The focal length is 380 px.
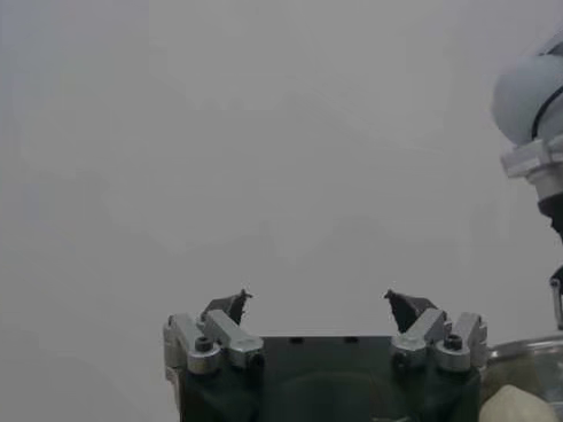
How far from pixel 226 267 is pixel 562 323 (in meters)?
0.48

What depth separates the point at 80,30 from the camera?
2.167 feet

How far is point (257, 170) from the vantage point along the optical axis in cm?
67.4

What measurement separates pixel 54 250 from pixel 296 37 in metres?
0.56

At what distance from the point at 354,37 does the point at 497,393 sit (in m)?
0.59

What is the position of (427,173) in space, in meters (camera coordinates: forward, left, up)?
(0.679, -0.267, 0.068)

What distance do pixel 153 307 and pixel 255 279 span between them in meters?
0.18

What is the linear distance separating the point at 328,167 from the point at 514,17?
1.509 feet

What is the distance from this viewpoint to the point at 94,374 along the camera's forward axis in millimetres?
643

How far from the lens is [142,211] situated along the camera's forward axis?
666 mm

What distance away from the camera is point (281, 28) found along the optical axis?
67.0 centimetres

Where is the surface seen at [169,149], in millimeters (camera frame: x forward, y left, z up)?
(670, 196, 107)

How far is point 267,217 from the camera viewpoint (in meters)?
0.67

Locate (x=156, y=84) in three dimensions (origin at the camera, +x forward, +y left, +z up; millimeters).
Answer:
(666, 217, 221)

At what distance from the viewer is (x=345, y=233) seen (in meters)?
0.67

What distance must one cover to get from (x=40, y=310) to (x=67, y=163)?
0.830 ft

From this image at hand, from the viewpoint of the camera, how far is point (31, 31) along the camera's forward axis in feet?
2.17

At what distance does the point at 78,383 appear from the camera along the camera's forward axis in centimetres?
64.2
